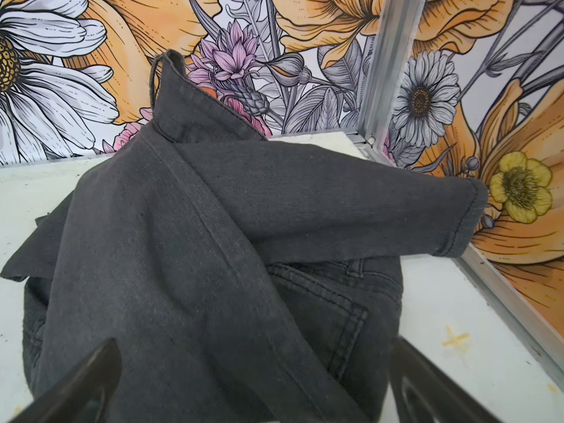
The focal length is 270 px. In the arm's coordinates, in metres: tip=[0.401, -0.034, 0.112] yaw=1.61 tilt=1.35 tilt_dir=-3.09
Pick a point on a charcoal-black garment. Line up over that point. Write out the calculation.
Charcoal-black garment: pixel (219, 250)
Where the gripper would land: below the image
Error right in the image ≈ -0.020 m
Error up in the image ≈ 0.066 m
Image right, in the arm's axes = (cos(yaw), sin(yaw)) = (cos(1.61), sin(1.61)) = (-0.039, 0.999)
Image up, in the arm's axes = (-sin(yaw), cos(yaw)) = (-0.999, -0.039)
Move = error right · image right + error up · image up = -0.020 · (-0.039, 0.999) + 0.066 · (-0.999, -0.039) = (-0.065, -0.023) m
Target = tip + move = (0.401, -0.034) + (-0.065, -0.023) = (0.336, -0.057) m
Length of the move = √((-0.065)² + (-0.023)²) = 0.069 m
Lined up before the move (within 0.02 m)? 0.069 ≥ 0.02, so no
